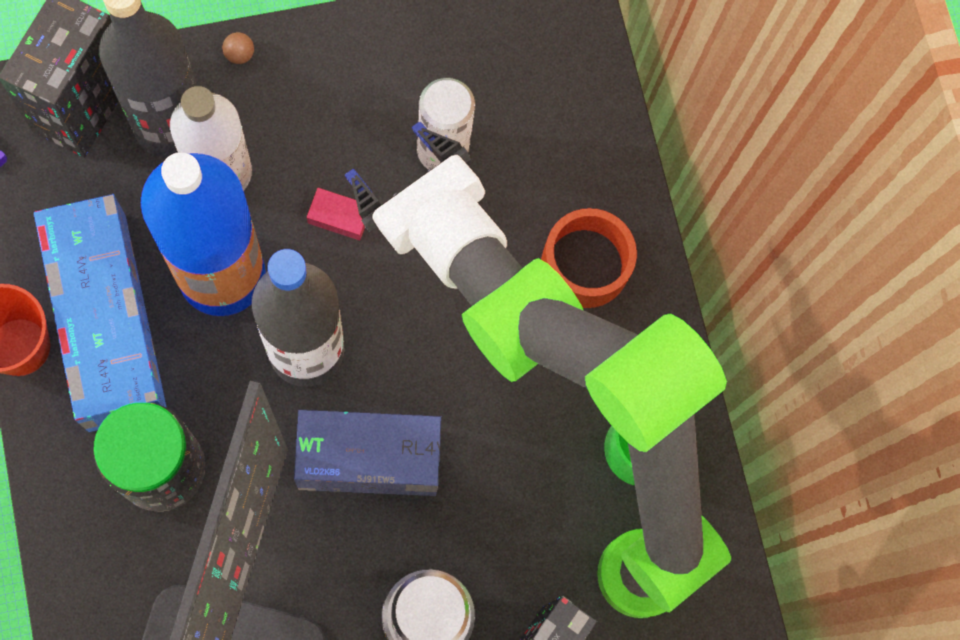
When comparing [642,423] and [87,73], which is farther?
[87,73]

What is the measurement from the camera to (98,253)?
1451 millimetres

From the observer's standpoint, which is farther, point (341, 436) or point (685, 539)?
point (341, 436)

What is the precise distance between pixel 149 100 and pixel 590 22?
0.491m

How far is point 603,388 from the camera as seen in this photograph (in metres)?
0.979

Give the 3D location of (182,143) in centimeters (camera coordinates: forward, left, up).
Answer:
(141.1, 27.9, 16.6)

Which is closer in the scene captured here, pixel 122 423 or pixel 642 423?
pixel 642 423

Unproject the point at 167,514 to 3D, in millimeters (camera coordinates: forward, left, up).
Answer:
(1462, 304, -189)

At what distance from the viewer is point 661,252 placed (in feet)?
5.107

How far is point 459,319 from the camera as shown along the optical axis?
1527 millimetres

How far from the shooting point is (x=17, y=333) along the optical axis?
1.493m

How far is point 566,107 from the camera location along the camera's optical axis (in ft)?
5.214

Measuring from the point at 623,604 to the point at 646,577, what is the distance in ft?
0.591

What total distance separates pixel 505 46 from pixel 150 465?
0.592 m

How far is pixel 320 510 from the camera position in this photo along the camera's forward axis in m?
1.472

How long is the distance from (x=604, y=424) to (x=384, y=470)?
0.786ft

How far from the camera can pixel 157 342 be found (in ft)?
4.930
